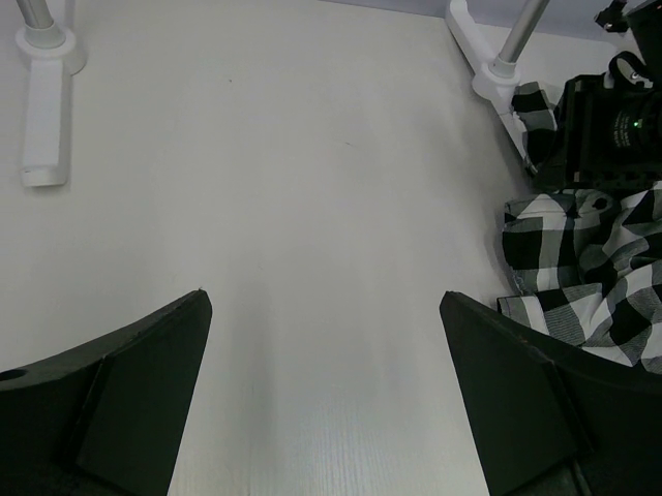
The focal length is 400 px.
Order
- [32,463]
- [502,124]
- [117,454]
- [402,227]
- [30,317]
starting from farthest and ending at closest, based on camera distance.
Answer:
[502,124] > [402,227] > [30,317] > [117,454] > [32,463]

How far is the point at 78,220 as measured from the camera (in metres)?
0.366

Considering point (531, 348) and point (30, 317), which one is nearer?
point (531, 348)

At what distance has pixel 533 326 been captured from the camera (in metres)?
0.387

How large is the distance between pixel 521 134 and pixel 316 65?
0.274 m

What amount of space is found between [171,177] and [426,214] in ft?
0.898

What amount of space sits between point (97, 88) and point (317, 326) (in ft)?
1.166

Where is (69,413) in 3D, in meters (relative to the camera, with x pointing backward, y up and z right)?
(-0.070, -0.028, -0.046)

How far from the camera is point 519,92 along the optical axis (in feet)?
1.608

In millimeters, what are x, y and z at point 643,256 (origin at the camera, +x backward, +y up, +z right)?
(-408, -5, 319)

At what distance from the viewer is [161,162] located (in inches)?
16.20

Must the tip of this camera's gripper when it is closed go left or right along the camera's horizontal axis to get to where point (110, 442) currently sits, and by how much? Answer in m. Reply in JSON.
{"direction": "left", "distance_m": 0.044}

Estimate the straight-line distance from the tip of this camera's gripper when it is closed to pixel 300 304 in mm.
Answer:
227

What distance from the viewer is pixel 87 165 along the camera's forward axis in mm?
394

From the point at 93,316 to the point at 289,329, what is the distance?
163mm

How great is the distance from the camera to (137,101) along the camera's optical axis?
44.1 cm

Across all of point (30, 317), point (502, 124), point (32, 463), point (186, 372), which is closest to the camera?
point (32, 463)

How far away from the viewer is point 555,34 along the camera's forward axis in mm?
694

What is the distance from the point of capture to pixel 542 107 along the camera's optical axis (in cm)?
45.8

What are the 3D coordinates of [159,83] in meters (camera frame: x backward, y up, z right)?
(-0.459, 0.194, -0.198)

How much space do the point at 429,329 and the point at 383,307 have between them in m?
0.049

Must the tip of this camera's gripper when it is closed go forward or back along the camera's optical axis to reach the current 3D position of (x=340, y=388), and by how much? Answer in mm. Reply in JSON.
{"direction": "forward", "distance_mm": 196}

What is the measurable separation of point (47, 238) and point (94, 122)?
0.459 ft

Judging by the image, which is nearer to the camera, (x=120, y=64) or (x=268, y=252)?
(x=268, y=252)

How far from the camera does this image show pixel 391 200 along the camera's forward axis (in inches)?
17.64

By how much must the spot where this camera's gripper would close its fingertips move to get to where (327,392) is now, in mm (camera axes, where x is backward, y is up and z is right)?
(-193, -100, -3)

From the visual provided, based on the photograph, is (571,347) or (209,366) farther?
(209,366)
